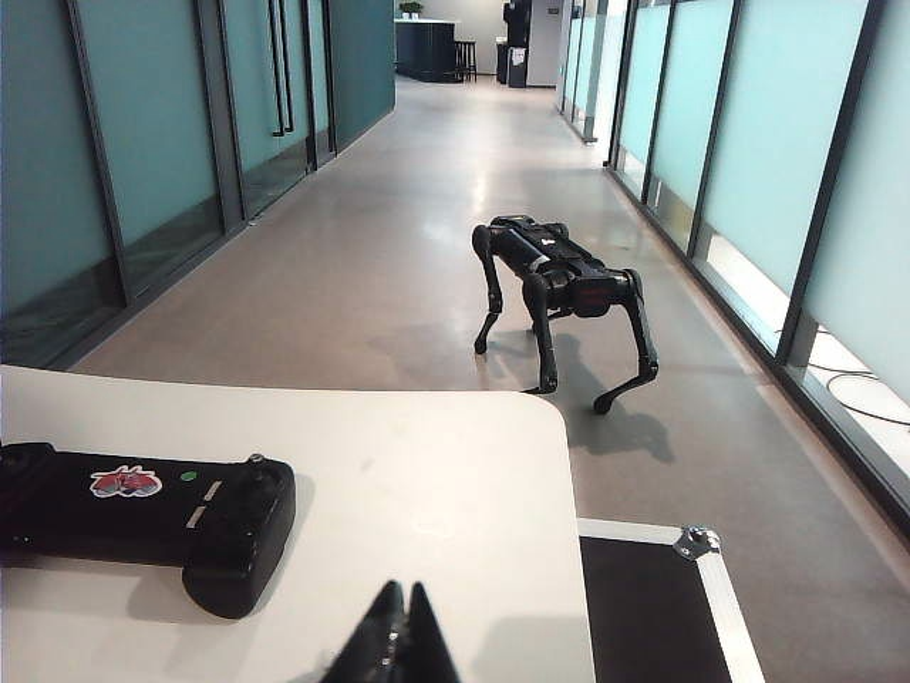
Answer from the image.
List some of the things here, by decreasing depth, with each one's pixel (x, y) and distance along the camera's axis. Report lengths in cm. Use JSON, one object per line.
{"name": "dark bar counter", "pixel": [425, 50], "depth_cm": 716.9}
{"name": "bar stool", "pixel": [465, 51], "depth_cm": 716.4}
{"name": "black quadruped robot", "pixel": [560, 279], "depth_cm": 166.5}
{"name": "black flight case", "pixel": [663, 605], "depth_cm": 63.3}
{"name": "black robot battery pack", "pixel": [228, 527], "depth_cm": 37.9}

